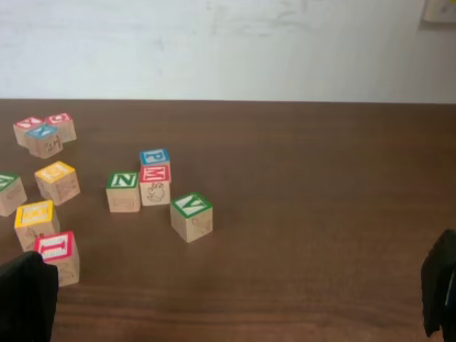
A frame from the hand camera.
From the camera's viewpoint, the farther of the ladybug-marked cube at x=0, y=192 and the blue-lettered cube at x=42, y=139 is the blue-lettered cube.
The physical width of the blue-lettered cube at x=42, y=139 comes out to 4.0 centimetres.
The distance separating the blue-lettered cube at x=42, y=139 and the ladybug-marked cube at x=0, y=192 is roughly 11.2 centimetres.
